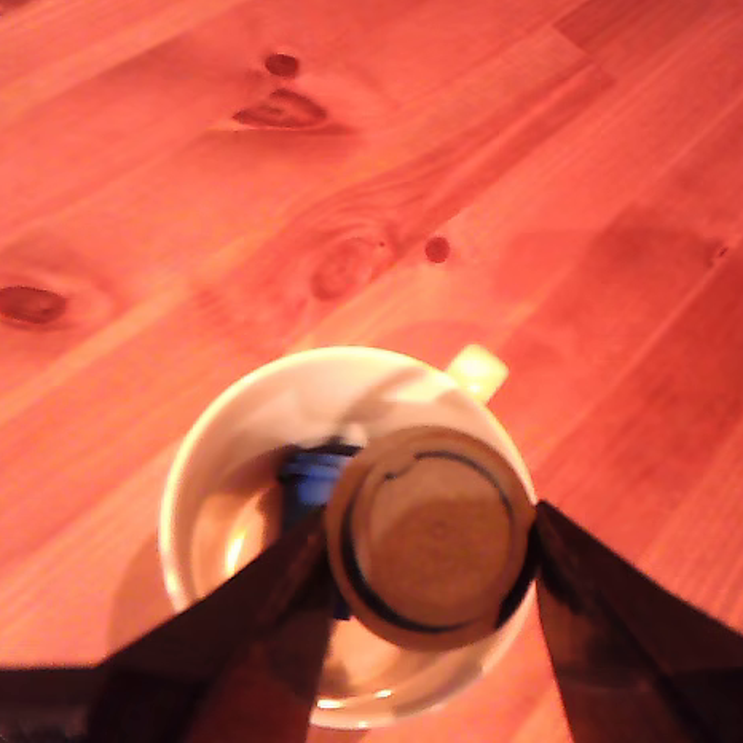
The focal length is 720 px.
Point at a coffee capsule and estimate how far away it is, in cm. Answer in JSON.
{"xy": [432, 530], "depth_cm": 11.4}
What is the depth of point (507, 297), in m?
0.289
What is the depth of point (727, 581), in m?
0.256
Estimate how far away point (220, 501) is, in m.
0.186
